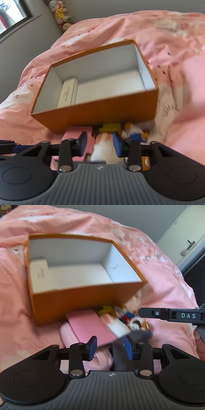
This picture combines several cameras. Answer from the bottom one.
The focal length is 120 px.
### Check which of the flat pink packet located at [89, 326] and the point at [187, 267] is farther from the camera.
the point at [187, 267]

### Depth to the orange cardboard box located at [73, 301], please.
21.2 cm

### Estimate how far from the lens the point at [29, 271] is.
16.8 cm

